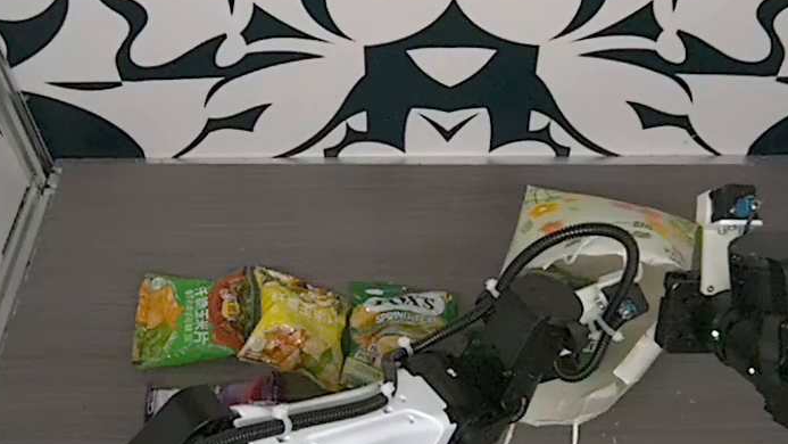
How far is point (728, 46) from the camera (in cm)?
115.2
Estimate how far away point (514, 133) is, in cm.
125.1
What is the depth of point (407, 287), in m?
1.082
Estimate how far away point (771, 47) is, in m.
1.147
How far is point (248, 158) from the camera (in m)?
1.269
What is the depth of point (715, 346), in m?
0.702
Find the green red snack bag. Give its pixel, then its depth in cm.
(182, 320), 102.1 cm
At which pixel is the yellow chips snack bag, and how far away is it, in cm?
(298, 327), 97.9 cm
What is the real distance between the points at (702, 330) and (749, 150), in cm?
64.9
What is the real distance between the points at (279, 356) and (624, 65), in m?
0.607
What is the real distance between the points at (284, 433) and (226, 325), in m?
0.523
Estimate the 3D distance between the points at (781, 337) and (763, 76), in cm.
68.1
